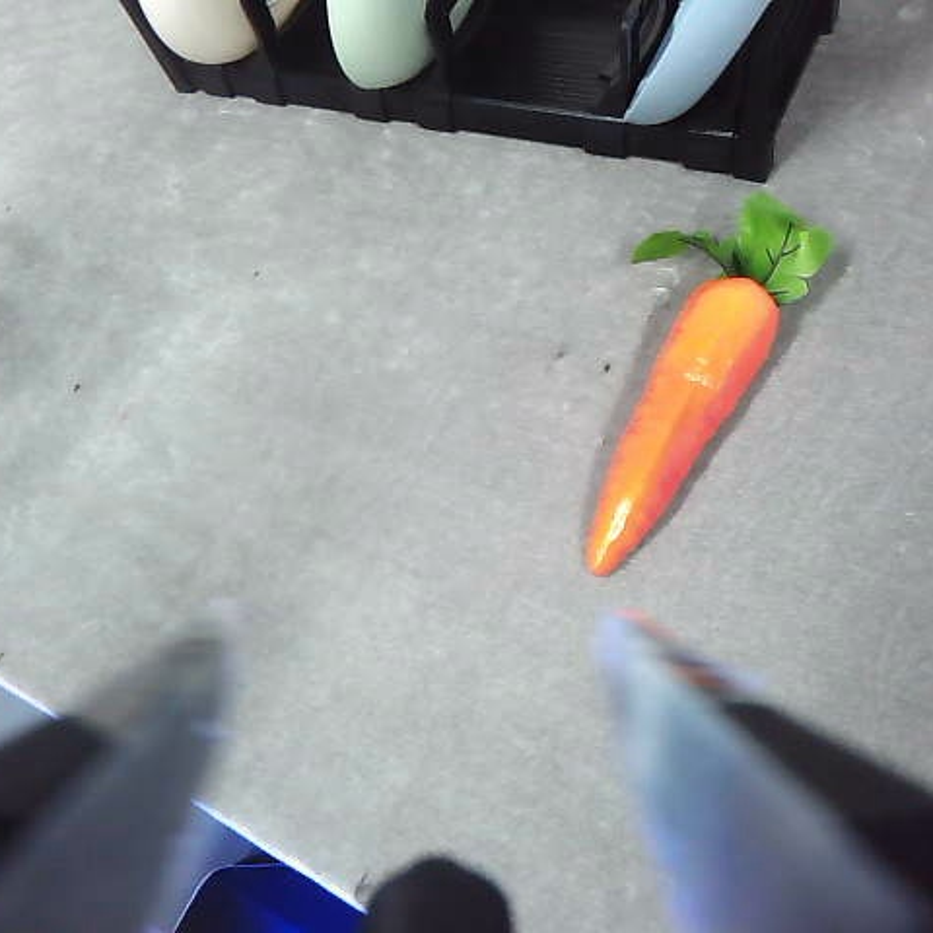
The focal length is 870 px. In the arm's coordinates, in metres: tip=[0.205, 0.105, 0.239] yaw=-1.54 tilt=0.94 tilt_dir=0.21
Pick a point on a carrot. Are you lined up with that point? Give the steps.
Carrot: pixel (679, 418)
Where the gripper would land if lowered vertically: (566, 847)
Offset right in the image ≈ 0.063 m
Offset up in the image ≈ 0.157 m
Image right, in the arm's axes = (cos(yaw), sin(yaw)) = (cos(-1.54), sin(-1.54)) = (0.031, -1.000)
Image up, in the arm's axes = (-sin(yaw), cos(yaw)) = (1.000, 0.031)
Move = offset right · image right + offset up · image up = 0.063 · (0.031, -1.000) + 0.157 · (1.000, 0.031) = (0.159, -0.058) m
Goal = tip + move = (0.205, 0.105) + (0.159, -0.058) = (0.364, 0.047) m
Distance to move = √(0.159² + (-0.058)²) = 0.169 m
Lined up (within 0.02 m)? 0.169 ≥ 0.02, so no
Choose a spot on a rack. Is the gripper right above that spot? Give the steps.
Rack: pixel (566, 86)
Where the gripper would land if lowered vertically: (566, 847)
Offset right in the image ≈ 0.034 m
Offset up in the image ≈ 0.387 m
Image right, in the arm's axes = (cos(yaw), sin(yaw)) = (cos(-1.54), sin(-1.54)) = (0.031, -1.000)
Image up, in the arm's axes = (-sin(yaw), cos(yaw)) = (1.000, 0.031)
Move = offset right · image right + offset up · image up = 0.034 · (0.031, -1.000) + 0.387 · (1.000, 0.031) = (0.388, -0.022) m
Goal = tip + move = (0.205, 0.105) + (0.388, -0.022) = (0.593, 0.083) m
Distance to move = √(0.388² + (-0.022)²) = 0.389 m
Lined up (within 0.02 m)? 0.389 ≥ 0.02, so no
